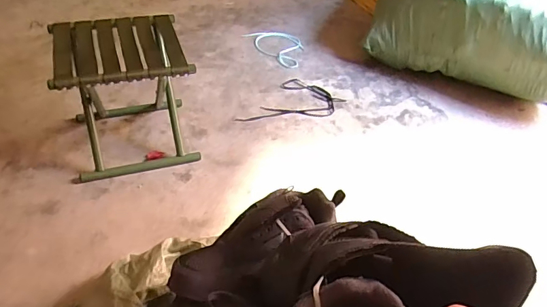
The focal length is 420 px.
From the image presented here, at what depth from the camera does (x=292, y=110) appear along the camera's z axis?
4.431 ft

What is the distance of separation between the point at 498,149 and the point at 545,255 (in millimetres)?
350

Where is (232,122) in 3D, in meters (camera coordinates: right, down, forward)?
(-0.126, -0.095, 1.288)

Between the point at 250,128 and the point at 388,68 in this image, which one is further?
the point at 388,68

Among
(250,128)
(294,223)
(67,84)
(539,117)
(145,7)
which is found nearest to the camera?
(294,223)

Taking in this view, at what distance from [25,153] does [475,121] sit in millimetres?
1349

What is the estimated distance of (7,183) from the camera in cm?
104.8

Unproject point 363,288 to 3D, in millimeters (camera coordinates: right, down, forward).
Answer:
(75, 113, 352)

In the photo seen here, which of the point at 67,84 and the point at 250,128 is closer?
the point at 67,84

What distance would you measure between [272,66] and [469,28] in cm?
66.2

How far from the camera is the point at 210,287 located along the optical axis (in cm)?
51.1

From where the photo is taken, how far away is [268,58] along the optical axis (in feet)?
5.157

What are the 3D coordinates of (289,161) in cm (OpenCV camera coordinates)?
(4.4, 2.4, 117.2)

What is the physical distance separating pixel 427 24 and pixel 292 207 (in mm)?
1113

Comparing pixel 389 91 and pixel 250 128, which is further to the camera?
pixel 389 91

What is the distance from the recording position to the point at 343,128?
4.312 feet

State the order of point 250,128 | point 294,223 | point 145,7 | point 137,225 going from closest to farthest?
point 294,223, point 137,225, point 250,128, point 145,7

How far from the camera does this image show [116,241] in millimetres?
953

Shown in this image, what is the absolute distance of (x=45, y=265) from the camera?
0.893 m

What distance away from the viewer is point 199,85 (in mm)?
1410

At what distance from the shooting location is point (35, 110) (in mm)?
1245

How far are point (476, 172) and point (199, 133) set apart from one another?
2.846 ft

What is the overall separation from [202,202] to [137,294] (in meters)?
0.358
